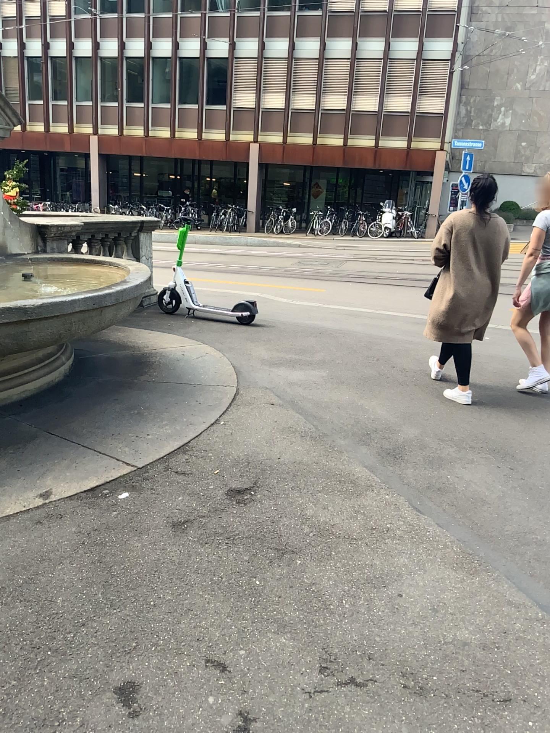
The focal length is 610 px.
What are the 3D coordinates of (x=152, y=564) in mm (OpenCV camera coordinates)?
(-485, 817, 2426)

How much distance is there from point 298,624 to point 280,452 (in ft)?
4.79

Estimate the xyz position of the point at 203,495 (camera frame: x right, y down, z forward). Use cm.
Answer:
(-35, 67, 300)

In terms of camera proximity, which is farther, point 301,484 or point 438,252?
point 438,252

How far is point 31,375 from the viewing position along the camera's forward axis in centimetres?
415

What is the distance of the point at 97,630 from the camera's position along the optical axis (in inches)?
80.7

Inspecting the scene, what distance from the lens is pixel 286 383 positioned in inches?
186

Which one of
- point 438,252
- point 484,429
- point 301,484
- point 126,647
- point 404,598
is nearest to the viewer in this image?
point 126,647

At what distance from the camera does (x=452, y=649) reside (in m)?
2.06

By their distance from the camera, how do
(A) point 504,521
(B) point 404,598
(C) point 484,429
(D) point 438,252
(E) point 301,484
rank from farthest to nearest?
(D) point 438,252 > (C) point 484,429 > (E) point 301,484 > (A) point 504,521 > (B) point 404,598

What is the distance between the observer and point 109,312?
3967 millimetres

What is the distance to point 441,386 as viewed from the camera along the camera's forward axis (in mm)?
4820

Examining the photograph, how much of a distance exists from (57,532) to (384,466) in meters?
1.77

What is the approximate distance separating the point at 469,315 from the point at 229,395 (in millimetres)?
1837

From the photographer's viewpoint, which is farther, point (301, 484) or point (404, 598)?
point (301, 484)

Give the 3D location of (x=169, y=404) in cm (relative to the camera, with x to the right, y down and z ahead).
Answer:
(-71, 31, 413)

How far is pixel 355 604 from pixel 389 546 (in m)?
0.44

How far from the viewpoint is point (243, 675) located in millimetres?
1896

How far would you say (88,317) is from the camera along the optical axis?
3805mm

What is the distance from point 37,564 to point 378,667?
133 centimetres

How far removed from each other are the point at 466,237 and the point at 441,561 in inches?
101

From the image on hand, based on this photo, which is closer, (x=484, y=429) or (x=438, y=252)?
(x=484, y=429)

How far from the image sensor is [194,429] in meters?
3.74
